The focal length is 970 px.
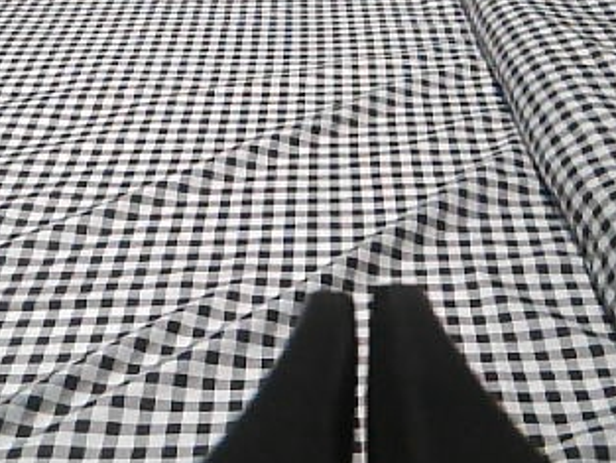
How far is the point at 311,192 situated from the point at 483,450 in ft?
2.83

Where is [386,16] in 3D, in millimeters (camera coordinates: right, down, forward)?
(106, -286, 1271)

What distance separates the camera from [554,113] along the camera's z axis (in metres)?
0.92

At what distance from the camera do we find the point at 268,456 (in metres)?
0.08

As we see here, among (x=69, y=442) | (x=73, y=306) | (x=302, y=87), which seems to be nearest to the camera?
(x=69, y=442)

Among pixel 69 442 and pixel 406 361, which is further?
pixel 69 442

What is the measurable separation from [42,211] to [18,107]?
0.23 metres

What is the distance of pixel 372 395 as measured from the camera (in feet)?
0.33

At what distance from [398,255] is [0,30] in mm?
712

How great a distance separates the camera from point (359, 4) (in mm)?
1308

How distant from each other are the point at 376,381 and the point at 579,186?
766 millimetres

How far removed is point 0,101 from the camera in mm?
1123

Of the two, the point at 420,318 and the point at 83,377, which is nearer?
the point at 420,318

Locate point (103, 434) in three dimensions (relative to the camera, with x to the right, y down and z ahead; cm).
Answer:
(-14.0, 13.9, 70.6)

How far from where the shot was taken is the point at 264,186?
3.124 ft

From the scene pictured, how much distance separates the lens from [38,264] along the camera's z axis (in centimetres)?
87.1

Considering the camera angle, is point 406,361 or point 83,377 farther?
point 83,377

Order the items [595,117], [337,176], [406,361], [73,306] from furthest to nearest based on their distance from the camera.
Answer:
[337,176] > [595,117] > [73,306] > [406,361]

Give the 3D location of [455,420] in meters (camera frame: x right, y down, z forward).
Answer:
(0.013, 0.016, 0.087)

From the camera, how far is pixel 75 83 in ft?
3.78

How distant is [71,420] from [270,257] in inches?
8.88

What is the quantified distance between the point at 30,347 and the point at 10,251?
13.6 cm

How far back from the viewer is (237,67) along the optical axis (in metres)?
1.17
